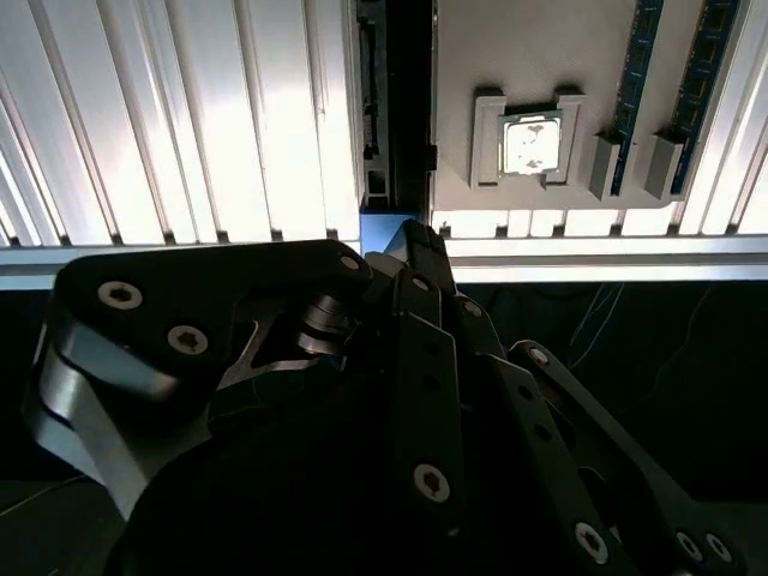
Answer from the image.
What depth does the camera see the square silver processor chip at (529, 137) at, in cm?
28.1cm
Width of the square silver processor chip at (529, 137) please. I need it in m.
0.034m
